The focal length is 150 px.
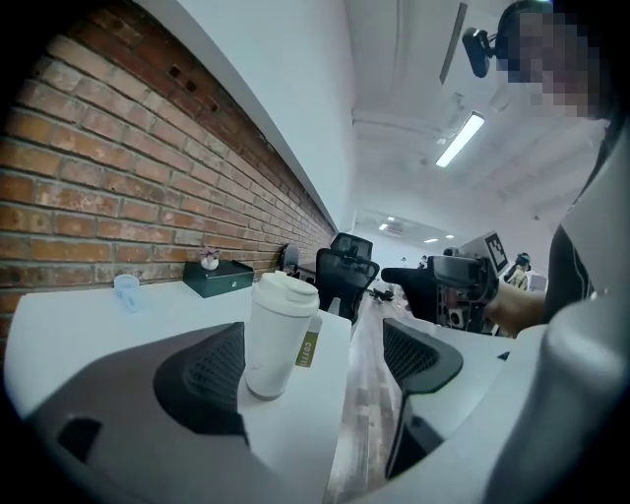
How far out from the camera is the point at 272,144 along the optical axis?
1.986 ft

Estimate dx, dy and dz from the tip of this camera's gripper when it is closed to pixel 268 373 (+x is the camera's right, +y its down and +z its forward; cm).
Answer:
(-7.1, 11.0, 5.1)

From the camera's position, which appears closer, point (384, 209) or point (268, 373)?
point (268, 373)

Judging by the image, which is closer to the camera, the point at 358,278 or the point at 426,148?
the point at 358,278

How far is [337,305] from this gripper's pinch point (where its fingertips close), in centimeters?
111.6

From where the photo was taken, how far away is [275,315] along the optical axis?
151 millimetres

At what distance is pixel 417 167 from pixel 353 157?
51.46 inches

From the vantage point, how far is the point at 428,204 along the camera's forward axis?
2.62 m

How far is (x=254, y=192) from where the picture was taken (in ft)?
2.22

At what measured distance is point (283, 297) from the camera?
0.503 ft

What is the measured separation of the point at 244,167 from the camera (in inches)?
22.26

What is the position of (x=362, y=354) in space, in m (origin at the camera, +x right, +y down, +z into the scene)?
(0.512, 1.116, 1.369)

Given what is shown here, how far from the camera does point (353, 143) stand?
1.95 m

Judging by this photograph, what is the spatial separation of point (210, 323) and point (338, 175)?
1740 mm

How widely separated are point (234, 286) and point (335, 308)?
0.85 meters

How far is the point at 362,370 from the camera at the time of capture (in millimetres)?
1126

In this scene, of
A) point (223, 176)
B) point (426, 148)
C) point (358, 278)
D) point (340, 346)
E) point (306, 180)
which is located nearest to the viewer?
point (340, 346)

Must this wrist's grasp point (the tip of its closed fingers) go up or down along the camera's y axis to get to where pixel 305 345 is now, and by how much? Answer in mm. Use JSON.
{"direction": "down", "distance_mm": 93}

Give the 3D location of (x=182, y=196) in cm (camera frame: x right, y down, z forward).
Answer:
(-41.5, -17.2, 35.9)

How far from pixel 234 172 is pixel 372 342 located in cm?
215.1

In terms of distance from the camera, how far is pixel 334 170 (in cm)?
138.3

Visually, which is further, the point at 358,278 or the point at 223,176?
the point at 358,278

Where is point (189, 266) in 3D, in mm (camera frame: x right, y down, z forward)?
(-421, 50, 411)

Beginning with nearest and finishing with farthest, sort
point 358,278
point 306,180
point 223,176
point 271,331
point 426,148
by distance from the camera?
point 271,331 < point 223,176 < point 306,180 < point 358,278 < point 426,148

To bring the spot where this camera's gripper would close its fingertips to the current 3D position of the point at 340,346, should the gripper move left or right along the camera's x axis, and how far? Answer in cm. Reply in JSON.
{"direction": "right", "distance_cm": 6.0}

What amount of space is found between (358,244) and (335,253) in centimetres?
18.8

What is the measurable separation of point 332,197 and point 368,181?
1.85 m
